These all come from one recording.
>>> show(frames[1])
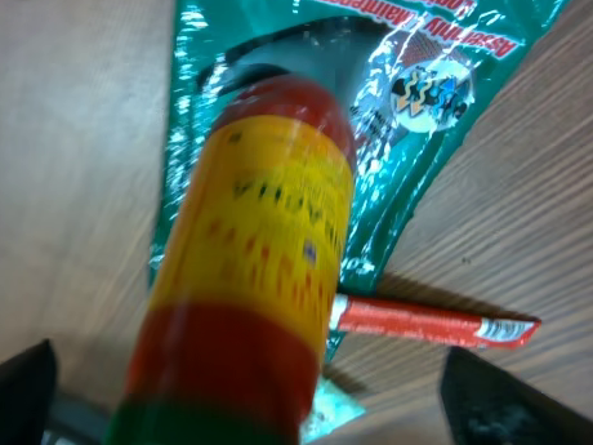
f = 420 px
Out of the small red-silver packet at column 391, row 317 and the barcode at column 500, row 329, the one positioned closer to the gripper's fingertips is the small red-silver packet.
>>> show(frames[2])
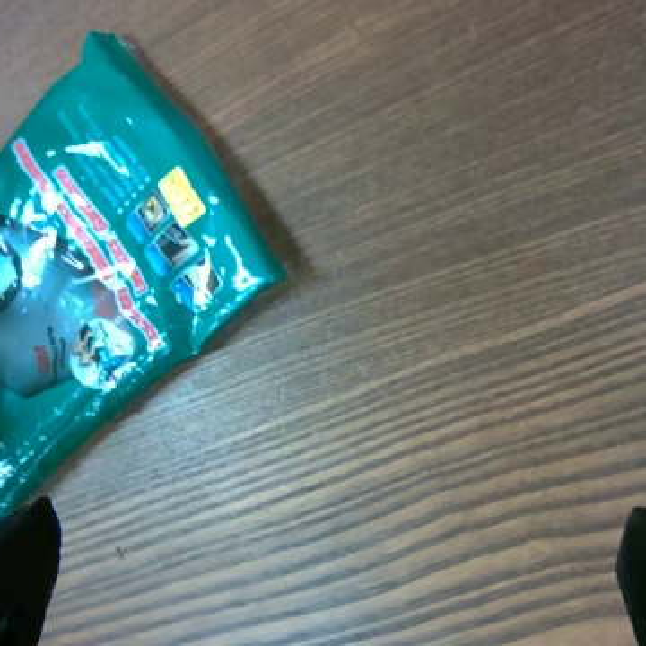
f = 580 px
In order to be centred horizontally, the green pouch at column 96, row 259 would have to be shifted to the right.
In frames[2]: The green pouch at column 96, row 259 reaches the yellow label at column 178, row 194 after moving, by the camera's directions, 3.8cm right, 2.3cm up and 1.4cm back.
